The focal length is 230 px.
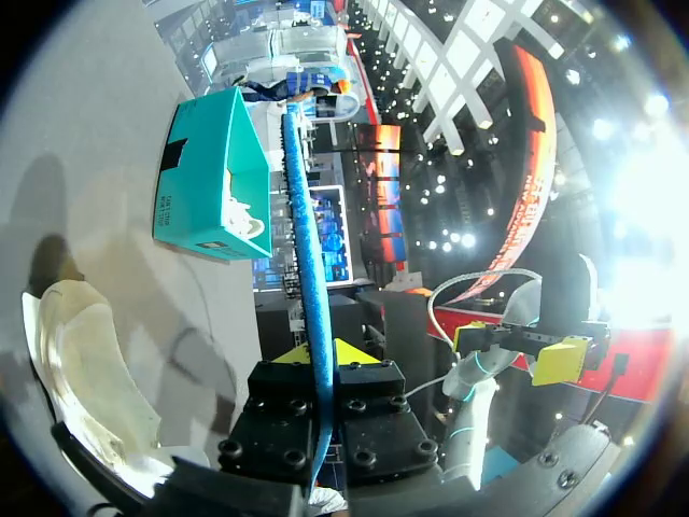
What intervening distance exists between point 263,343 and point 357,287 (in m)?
4.261

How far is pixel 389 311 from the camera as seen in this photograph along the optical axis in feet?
7.794

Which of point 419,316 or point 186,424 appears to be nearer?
point 186,424

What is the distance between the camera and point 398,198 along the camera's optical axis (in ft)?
20.670

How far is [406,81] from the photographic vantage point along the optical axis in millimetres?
5233

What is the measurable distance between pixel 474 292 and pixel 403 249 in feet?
8.122

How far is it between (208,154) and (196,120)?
103mm

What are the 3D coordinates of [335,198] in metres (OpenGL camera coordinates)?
(-0.060, 1.661, -6.263)

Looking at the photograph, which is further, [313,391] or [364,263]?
[364,263]

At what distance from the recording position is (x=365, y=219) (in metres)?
6.278

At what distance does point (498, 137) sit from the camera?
10.383ft

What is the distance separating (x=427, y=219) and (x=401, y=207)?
2.846 feet

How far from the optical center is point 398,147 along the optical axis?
20.493ft

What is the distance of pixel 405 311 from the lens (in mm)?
2376

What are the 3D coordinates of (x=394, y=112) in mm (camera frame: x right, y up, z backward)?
(1905, 4850, -6327)

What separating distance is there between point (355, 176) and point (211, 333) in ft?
20.840

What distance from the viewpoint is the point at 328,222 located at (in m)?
6.271

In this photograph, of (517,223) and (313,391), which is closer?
(313,391)

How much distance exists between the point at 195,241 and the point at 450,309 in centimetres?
555.8

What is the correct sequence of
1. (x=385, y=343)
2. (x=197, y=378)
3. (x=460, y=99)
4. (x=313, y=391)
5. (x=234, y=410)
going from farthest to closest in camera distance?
(x=460, y=99)
(x=385, y=343)
(x=234, y=410)
(x=197, y=378)
(x=313, y=391)

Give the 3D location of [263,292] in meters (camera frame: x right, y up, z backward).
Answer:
(-1.614, -0.750, -4.746)

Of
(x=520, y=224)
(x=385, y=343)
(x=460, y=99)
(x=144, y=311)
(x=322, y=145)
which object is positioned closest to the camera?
(x=144, y=311)

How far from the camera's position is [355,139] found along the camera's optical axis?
6179 millimetres
